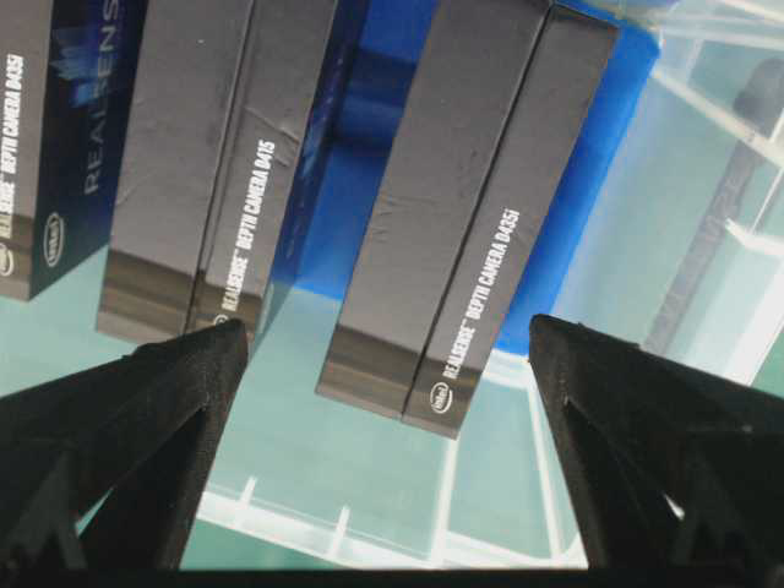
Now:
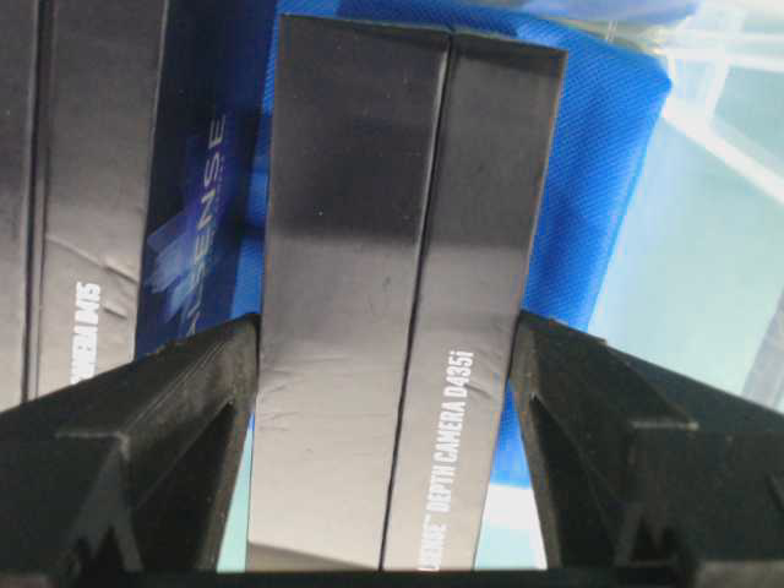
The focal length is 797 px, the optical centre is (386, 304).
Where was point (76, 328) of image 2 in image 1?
[254, 171]
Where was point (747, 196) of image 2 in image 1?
[698, 116]
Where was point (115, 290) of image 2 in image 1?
[284, 148]
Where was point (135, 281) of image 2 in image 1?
[298, 142]
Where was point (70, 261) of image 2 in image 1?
[257, 125]
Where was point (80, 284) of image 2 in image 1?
[261, 141]
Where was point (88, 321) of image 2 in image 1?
[263, 167]
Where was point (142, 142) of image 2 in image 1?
[317, 49]
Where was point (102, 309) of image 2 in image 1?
[273, 159]
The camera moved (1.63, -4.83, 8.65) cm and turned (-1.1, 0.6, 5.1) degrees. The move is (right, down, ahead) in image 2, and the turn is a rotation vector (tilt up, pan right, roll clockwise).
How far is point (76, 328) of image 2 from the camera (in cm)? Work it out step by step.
In image 1: (254, 171)
Lens distortion: small
With the camera's turn undone = (254, 171) rotated by (1.1, -0.6, -5.1) degrees = (233, 168)
Parallax in y = 168 - 328 = -160 px
Pixels from centre = 168 - 304 = -136 px
Depth = (focal length × move down - pixels from centre × move ahead) / parallax = (797 × (-4.83) - (-136) × 8.65) / (-160) = (-3849.51 - (-1176.4)) / (-160) = -2673.11 / (-160) = 16.7 cm
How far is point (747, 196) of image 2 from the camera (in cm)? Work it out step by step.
In image 1: (698, 116)
Lens distortion: small
With the camera's turn undone = (698, 116) rotated by (1.1, -0.6, -5.1) degrees = (671, 74)
Parallax in y = 74 - 196 = -122 px
Pixels from centre = 74 - 304 = -230 px
Depth = (focal length × move down - pixels from centre × move ahead) / parallax = (797 × (-4.83) - (-230) × 8.65) / (-122) = (-3849.51 - (-1989.5)) / (-122) = -1860.01 / (-122) = 15.2 cm
